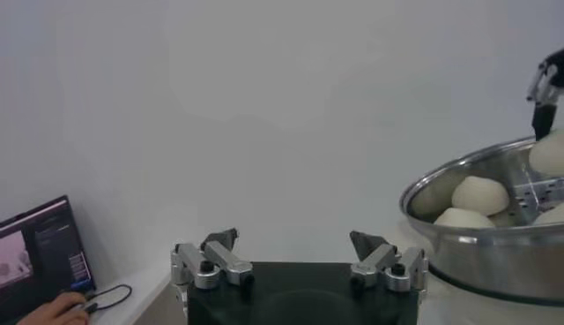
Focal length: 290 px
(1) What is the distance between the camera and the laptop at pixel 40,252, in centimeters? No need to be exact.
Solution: 74 centimeters.
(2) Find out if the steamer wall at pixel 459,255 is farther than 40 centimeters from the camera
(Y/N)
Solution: N.
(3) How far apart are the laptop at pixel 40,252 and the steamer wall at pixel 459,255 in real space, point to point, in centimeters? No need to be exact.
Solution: 93 centimeters.
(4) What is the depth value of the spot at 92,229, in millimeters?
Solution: 769 millimeters.
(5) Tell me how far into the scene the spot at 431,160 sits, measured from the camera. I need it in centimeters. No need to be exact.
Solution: 67 centimeters.
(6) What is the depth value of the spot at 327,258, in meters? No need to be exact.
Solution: 0.71 meters.
